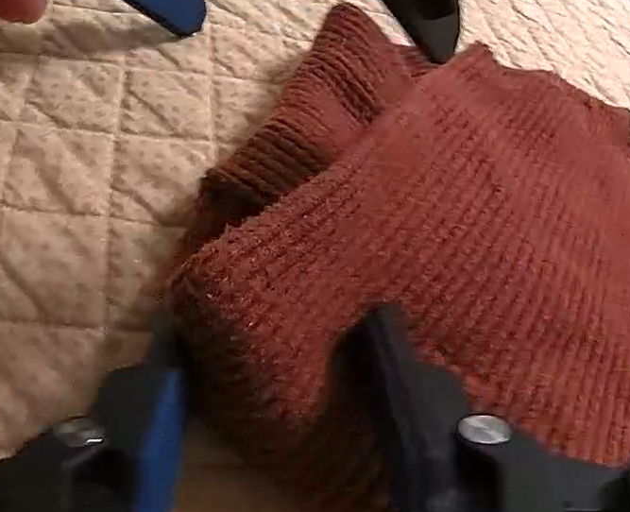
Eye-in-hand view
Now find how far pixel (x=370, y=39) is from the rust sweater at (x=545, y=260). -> 8.7 centimetres
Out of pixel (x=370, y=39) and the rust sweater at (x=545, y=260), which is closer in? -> the rust sweater at (x=545, y=260)
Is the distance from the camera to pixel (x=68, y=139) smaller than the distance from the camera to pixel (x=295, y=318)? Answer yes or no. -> no
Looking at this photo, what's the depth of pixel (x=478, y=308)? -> 13.2 centimetres
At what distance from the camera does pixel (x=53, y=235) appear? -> 13.1 centimetres
